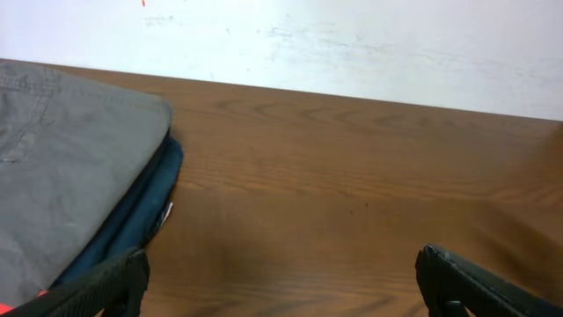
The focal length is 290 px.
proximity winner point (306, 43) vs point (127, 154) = point (127, 154)
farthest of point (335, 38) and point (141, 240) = point (335, 38)
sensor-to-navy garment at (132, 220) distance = 355 mm
